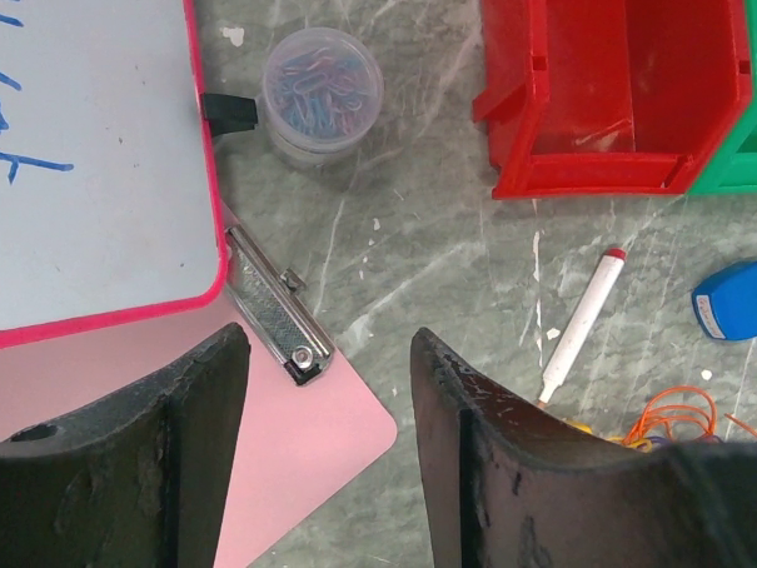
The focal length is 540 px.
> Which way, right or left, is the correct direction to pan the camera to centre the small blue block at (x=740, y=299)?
Right.
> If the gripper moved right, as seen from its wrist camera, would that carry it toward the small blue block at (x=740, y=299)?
Yes.
